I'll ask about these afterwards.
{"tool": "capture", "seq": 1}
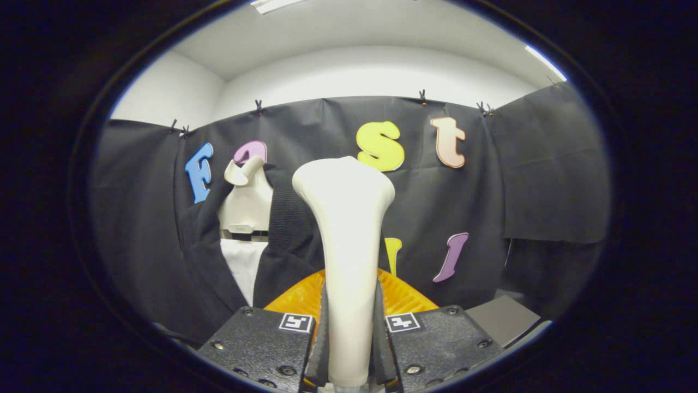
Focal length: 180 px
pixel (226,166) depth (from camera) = 67.0 cm
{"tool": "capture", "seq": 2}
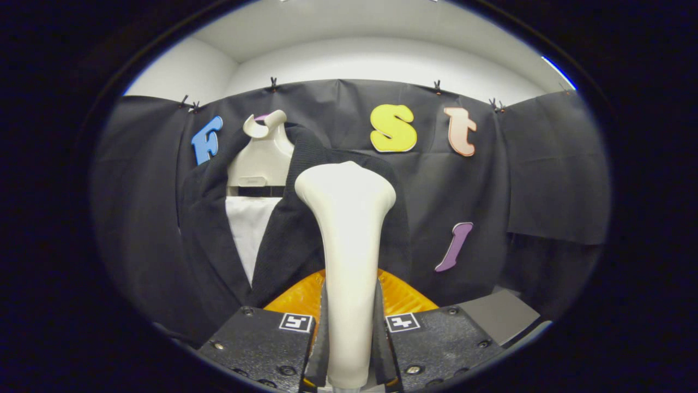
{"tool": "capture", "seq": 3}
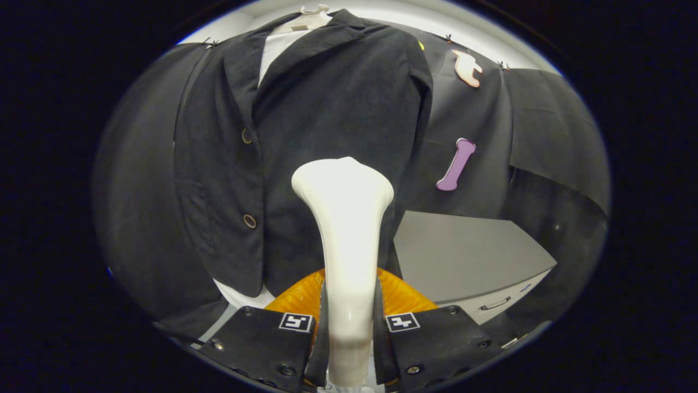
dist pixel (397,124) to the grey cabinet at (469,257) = 30.2 cm
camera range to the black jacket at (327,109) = 17.4 cm
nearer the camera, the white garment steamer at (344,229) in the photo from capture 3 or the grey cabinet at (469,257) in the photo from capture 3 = the white garment steamer
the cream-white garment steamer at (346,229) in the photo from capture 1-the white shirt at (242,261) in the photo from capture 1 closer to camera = the cream-white garment steamer
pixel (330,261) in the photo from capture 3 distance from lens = 11.2 cm
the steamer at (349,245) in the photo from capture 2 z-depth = 11.3 cm
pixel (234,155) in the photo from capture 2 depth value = 22.1 cm
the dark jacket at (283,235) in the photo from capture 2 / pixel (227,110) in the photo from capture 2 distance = 93.9 cm
